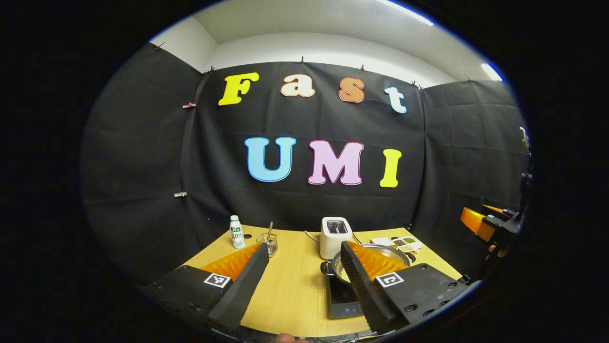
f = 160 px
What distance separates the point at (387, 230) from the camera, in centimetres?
Its depth is about 84 centimetres.
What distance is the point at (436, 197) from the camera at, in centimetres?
I'd estimate 88 centimetres.
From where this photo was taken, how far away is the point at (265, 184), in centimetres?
Looks like 96 centimetres.
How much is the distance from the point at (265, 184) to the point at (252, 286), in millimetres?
Best guess: 913 millimetres.
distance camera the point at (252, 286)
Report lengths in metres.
It's roughly 0.08 metres from the lens.
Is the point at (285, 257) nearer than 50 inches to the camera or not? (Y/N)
Y
